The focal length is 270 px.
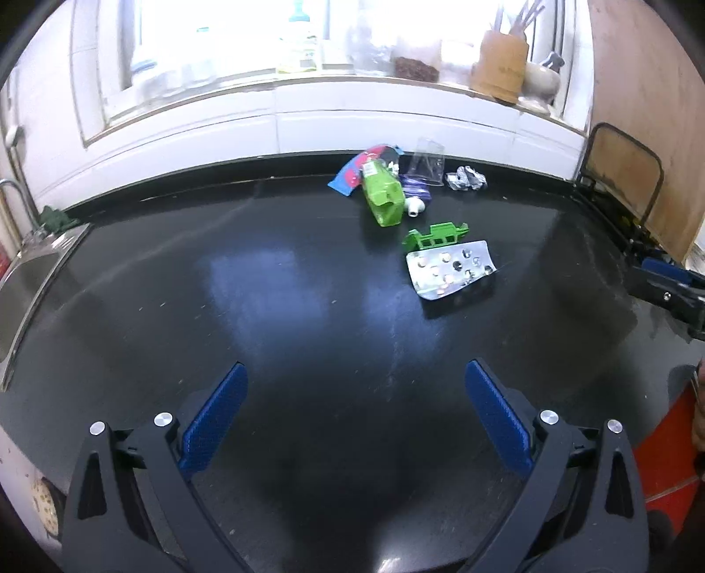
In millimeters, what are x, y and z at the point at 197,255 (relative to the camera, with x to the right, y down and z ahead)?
(-186, -37, 284)

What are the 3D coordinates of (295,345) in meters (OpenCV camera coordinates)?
(-0.046, 0.047, 0.210)

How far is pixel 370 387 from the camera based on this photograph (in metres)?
0.19

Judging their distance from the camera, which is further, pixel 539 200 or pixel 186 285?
pixel 539 200

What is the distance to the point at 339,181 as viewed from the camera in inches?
15.38

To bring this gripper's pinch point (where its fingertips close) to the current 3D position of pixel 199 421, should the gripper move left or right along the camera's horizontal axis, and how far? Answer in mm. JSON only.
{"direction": "left", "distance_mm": 49}

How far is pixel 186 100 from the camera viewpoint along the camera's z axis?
31.1 cm

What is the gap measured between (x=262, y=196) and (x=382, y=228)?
0.19 metres

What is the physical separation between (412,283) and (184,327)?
0.22 meters

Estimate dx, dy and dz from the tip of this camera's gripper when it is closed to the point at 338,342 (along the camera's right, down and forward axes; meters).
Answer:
(-0.012, 0.010, 0.083)

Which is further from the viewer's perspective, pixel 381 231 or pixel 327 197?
pixel 327 197

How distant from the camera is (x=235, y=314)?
0.751 ft

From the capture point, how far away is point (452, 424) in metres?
0.17

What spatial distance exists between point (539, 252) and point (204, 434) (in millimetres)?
403

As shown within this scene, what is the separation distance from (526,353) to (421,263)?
136mm

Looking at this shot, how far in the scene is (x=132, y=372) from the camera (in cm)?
17.6

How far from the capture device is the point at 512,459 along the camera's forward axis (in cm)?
6.2

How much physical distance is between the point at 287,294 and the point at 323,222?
0.405 ft

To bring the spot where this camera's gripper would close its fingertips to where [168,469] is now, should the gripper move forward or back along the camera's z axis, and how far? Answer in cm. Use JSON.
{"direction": "back", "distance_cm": 8.5}

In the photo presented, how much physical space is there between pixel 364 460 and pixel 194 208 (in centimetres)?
40.8

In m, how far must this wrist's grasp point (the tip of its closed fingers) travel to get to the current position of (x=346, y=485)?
0.09

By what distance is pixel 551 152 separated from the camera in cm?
41.6

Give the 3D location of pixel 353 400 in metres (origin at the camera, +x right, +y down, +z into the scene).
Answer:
(0.000, 0.081, 0.181)

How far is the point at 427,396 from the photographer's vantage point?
7.17 inches

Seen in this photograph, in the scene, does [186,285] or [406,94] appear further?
[406,94]

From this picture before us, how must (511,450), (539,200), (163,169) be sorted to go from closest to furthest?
(511,450) → (163,169) → (539,200)

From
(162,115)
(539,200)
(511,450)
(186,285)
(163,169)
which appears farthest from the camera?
(539,200)
